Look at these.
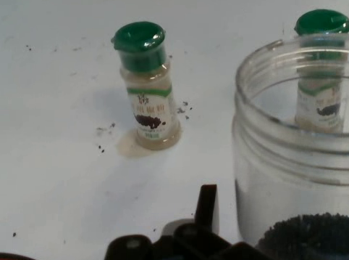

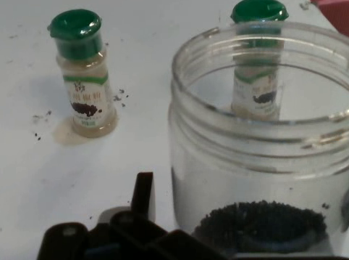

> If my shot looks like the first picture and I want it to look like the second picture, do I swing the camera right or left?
right
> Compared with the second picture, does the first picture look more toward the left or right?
left
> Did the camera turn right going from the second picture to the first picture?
no
